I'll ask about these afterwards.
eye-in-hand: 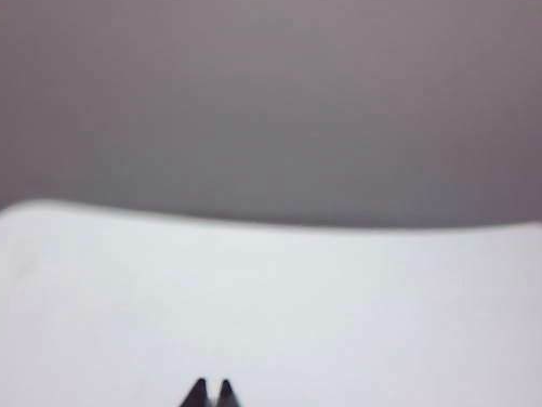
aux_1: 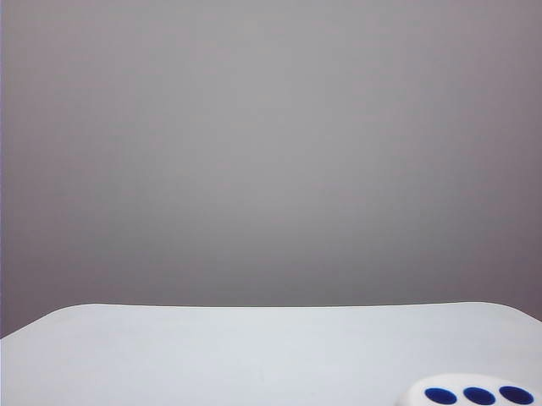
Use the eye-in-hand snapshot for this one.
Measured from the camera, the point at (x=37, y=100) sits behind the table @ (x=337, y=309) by 27.6 cm.
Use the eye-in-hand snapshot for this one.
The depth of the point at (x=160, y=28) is 70.2 cm.
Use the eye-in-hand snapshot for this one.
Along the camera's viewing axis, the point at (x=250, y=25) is 72.3 cm out.
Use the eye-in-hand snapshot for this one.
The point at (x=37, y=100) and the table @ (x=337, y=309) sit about 55.9 cm from each other.
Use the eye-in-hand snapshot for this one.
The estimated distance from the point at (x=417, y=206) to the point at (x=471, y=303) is 51.7 cm.
